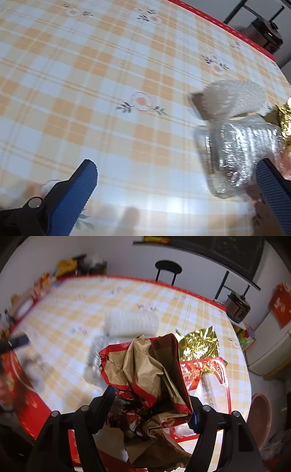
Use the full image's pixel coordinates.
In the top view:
> From the camera, how far is the plastic tray at column 238, row 154 in centimetres?
~24.8 centimeters
> which is deeper the bubble wrap roll at column 228, row 100 or the foil wrapper at column 289, row 115
the foil wrapper
> What's the spatial distance between the spot at pixel column 12, row 84 and the foil wrapper at column 289, row 115 in centimetres?
~52.1 centimeters
> Along the viewing direction, how far away is the spot at pixel column 172, row 44 in centimetres?
~37.1 centimeters
> What's the z-distance of the spot at pixel column 153, row 88 from the camera in centimetres?
~29.4 centimeters
> Estimate how far the bubble wrap roll at column 228, row 100 lies from the plastic tray at column 238, row 154 in the physical scene. Use centimetres.
~7.9 centimeters
> Tell me the distance between the spot at pixel column 172, row 44 and the spot at pixel column 204, row 154. Use centimetres.
~22.5 centimeters
